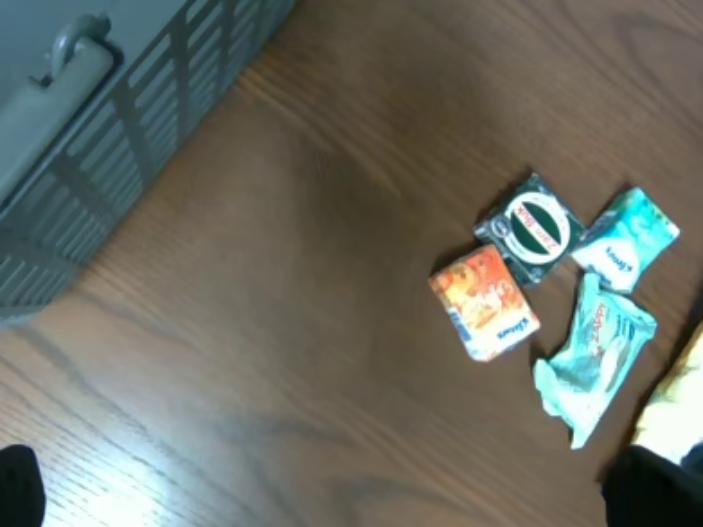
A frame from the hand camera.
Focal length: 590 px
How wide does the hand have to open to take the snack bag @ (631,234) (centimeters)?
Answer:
7.0 cm
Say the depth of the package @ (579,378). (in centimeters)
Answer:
44.1 cm
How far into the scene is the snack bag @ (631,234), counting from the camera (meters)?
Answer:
0.452 m
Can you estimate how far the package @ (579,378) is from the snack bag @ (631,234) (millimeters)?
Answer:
119 mm
